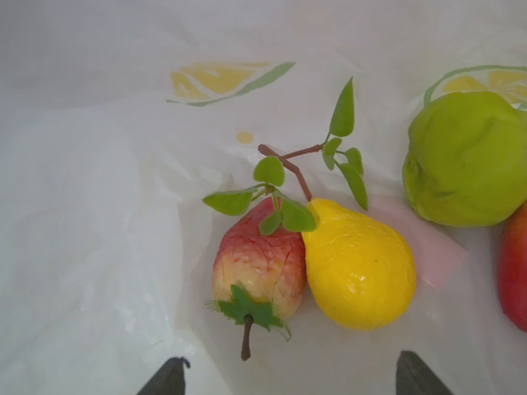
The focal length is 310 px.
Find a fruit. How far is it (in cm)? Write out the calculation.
Pixel: (359, 255)
Edge pixels: (331, 318), (373, 220)
Apparent size = √((373 - 331)² + (318 - 220)²) = 107 px
True size ≈ 5.2 cm
Depth = focal length · true size / apparent size = 310 · 5.2 / 107 = 15.1 cm
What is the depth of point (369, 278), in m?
0.146
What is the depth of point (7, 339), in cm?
21.5
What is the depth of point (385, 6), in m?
0.288
